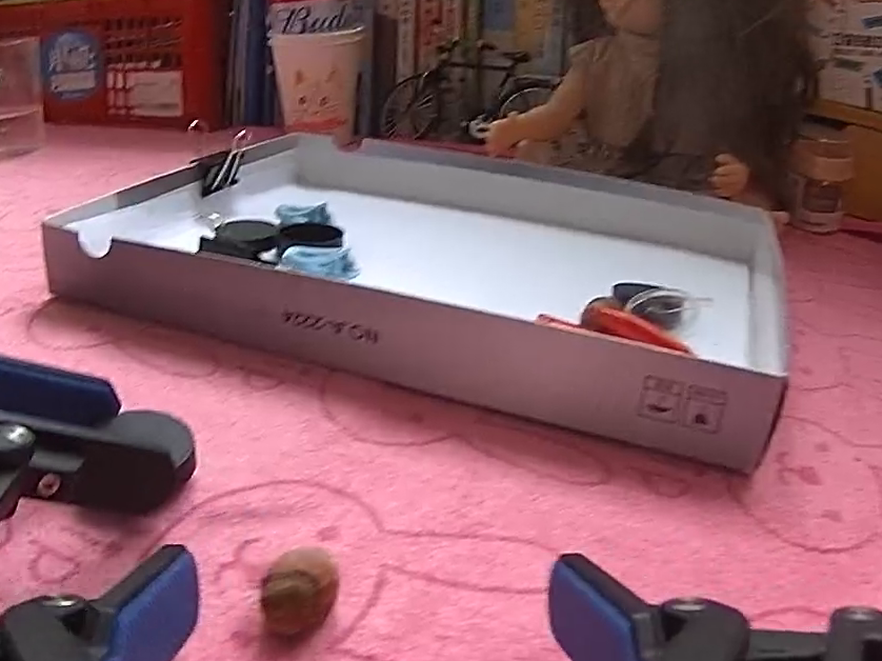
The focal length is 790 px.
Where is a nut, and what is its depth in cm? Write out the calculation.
Position in the image: (298, 589)
Edge pixels: (258, 595), (337, 595)
Size in pixels = 337 − 258 = 79 px
True size ≈ 1.7 cm
Distance = focal length × true size ÷ size in pixels = 790 × 1.7 ÷ 79 = 17.0 cm
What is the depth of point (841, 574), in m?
0.188
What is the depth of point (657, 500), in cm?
21.9
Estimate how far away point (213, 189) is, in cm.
42.6
